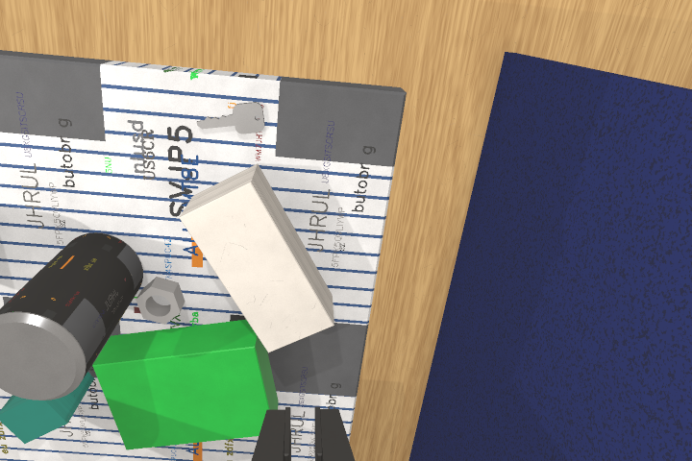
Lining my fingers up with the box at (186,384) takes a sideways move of 9.5 centimeters left.
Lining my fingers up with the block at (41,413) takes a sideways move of 21.2 centimeters left.
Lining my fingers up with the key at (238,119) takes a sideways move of 4.5 centimeters left.
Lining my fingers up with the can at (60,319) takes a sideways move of 14.4 centimeters left.
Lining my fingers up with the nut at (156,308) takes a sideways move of 12.3 centimeters left.
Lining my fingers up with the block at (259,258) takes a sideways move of 3.0 centimeters left.
